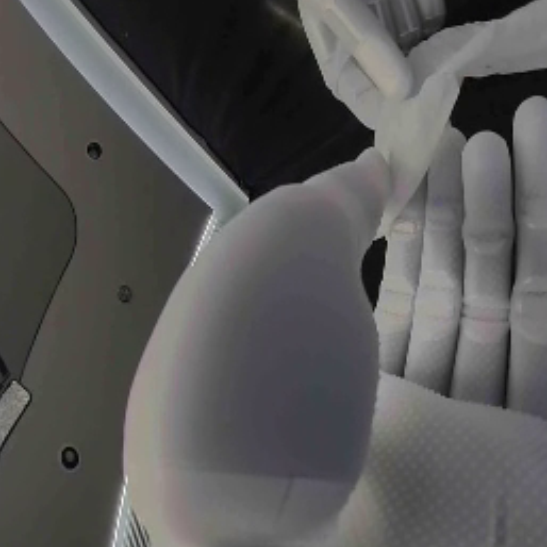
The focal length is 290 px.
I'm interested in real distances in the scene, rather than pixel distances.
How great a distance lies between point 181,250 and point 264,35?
103.4 centimetres

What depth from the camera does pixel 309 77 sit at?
3.652 ft

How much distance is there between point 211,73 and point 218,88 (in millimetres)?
72

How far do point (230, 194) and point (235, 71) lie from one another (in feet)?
2.190

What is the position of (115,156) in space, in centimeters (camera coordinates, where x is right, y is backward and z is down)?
(-86.9, -142.4, -47.2)

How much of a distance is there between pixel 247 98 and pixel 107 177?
80.5 centimetres

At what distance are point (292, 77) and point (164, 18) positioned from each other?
0.671 m

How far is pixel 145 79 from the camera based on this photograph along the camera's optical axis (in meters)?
1.435

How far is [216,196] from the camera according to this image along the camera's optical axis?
176.6 centimetres

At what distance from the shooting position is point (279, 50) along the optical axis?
3.505 feet

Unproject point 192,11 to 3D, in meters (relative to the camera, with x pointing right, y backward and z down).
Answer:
(-0.409, -1.066, -0.897)

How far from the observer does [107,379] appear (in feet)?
4.383

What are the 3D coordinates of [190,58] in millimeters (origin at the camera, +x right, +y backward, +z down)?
(-447, -1260, -820)

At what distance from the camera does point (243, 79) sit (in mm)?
1248

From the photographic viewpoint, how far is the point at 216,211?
5.847 feet

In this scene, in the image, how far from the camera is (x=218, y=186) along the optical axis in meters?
1.747

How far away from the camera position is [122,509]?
122.4cm

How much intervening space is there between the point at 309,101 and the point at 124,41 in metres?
1.065
